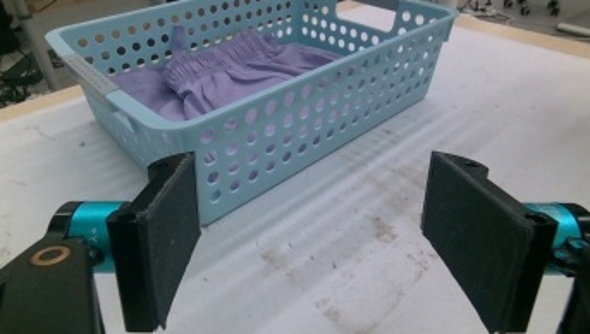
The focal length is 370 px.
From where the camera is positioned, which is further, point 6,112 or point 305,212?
point 6,112

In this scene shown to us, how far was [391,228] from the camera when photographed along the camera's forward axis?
246 mm

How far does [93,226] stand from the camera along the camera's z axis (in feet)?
0.26

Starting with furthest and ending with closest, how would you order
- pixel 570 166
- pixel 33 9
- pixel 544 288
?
pixel 33 9
pixel 570 166
pixel 544 288

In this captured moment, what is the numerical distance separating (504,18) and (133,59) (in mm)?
3099

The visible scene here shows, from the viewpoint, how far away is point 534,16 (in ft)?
9.15

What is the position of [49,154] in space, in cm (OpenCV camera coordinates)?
(-20.9, -1.1, 30.7)

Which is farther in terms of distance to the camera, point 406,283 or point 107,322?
point 406,283

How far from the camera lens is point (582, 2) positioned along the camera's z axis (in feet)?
9.90

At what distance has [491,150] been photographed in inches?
12.39

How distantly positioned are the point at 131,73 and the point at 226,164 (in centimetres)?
19.4

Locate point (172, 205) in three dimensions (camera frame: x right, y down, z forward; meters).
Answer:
(-0.028, 0.009, 0.085)

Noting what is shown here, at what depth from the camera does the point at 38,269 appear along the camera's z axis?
6.1cm

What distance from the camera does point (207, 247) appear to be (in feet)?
0.76

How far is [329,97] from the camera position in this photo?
264 millimetres

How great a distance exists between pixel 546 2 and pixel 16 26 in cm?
372.7

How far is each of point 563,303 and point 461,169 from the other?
16.6cm

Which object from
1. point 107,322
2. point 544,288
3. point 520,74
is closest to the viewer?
point 107,322

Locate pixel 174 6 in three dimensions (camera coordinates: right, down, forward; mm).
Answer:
(-118, -157, 361)

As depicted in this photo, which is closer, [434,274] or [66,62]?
[434,274]

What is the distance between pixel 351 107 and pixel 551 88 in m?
0.26

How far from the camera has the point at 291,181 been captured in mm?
281

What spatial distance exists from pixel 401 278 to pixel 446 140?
156 mm
